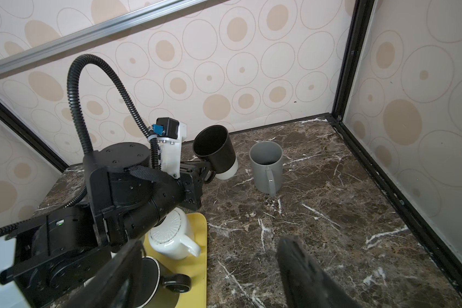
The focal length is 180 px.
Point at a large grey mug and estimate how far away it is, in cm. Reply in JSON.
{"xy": [266, 153], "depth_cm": 48.8}
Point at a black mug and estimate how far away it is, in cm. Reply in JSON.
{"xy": [215, 135], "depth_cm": 42.3}
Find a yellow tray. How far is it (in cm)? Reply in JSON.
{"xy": [191, 266], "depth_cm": 41.7}
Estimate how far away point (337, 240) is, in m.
0.384
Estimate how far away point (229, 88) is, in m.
0.640
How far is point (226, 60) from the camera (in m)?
0.582
